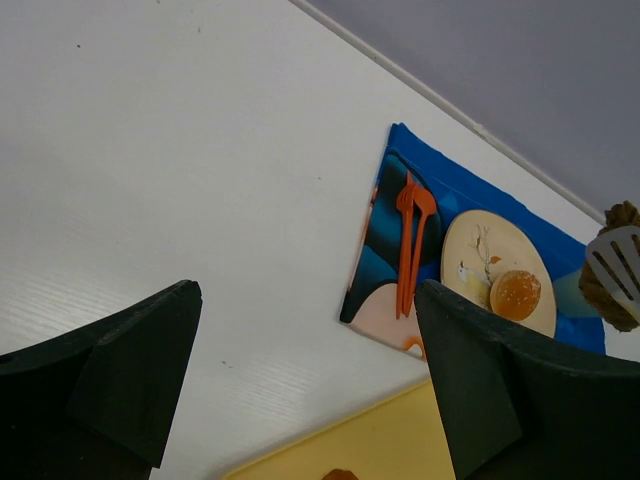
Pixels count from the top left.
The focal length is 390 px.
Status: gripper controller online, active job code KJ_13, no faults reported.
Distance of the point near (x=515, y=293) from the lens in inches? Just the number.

18.2

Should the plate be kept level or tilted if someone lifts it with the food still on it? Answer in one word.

Level

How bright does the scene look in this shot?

Rather dim, with muted lighting.

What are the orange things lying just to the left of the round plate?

They are orange utensils, including a fork and a spoon.

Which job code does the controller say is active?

The active job code is KJ_13.

